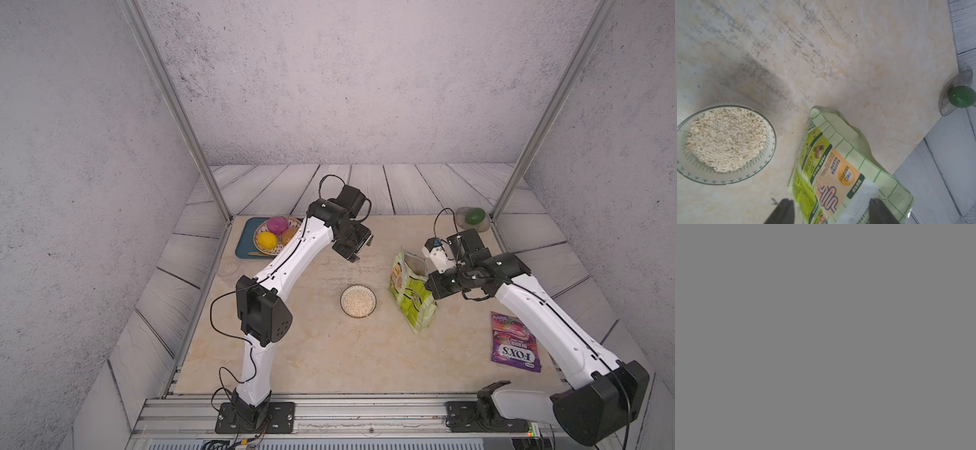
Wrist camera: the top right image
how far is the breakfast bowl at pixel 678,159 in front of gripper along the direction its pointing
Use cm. 8.1 cm
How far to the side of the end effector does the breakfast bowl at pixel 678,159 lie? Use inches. Left by 6.8 in
